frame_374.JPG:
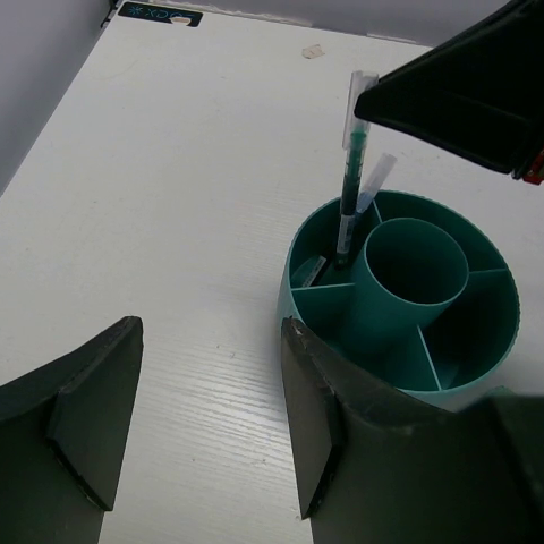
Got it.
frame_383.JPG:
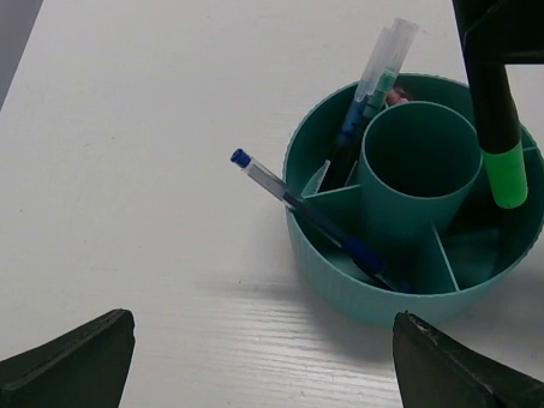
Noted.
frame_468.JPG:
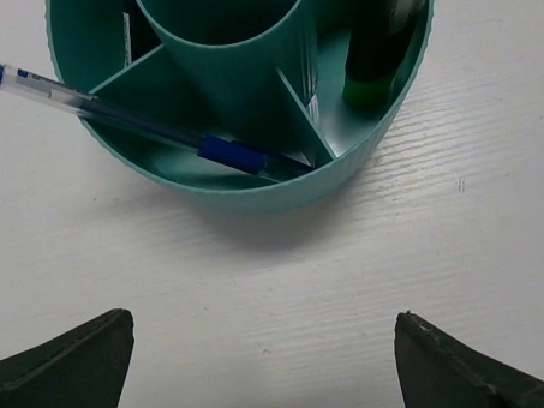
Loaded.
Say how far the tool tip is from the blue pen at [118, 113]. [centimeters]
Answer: 9.9 centimeters
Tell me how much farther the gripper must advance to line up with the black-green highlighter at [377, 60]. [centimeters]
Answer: 10.3 centimeters
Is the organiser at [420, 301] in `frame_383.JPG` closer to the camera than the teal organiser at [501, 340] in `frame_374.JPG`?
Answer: yes
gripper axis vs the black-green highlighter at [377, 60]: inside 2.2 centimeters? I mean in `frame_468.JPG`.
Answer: no
